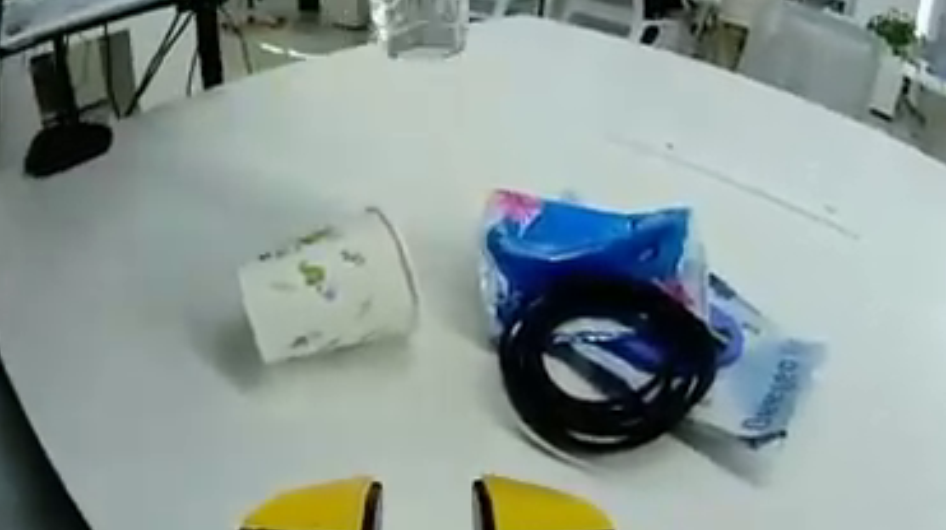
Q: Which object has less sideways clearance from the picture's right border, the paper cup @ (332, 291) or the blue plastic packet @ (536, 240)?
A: the blue plastic packet
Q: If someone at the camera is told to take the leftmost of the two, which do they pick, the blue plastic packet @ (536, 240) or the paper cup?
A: the paper cup
